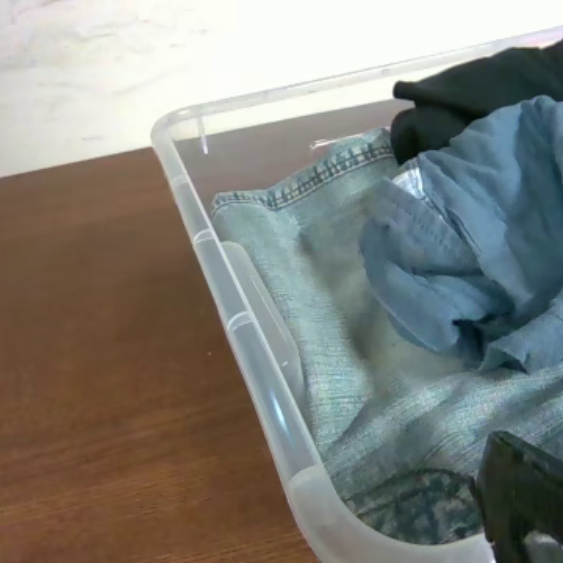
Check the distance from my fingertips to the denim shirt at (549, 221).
~16.9 cm
